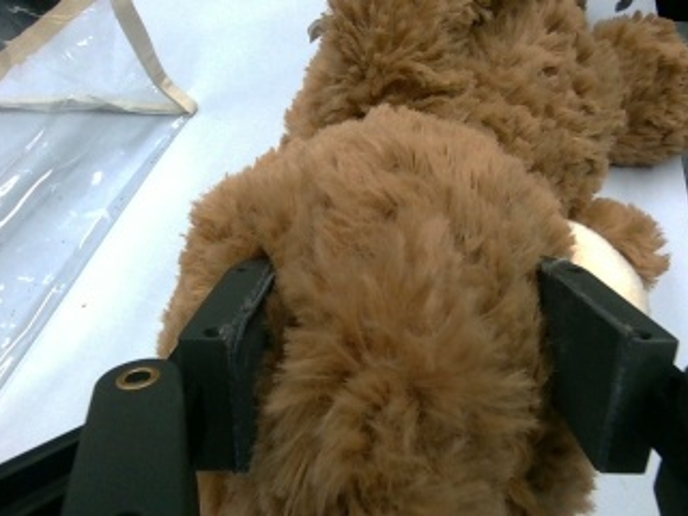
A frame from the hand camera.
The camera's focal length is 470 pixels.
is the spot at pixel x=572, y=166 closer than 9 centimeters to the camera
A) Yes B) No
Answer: B
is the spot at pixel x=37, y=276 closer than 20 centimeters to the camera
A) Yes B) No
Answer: B
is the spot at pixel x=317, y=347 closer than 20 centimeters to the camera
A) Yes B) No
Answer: A
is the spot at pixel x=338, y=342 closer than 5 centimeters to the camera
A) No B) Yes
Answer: A
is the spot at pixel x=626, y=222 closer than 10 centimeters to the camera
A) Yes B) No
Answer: B
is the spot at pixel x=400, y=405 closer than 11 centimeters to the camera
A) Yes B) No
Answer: A
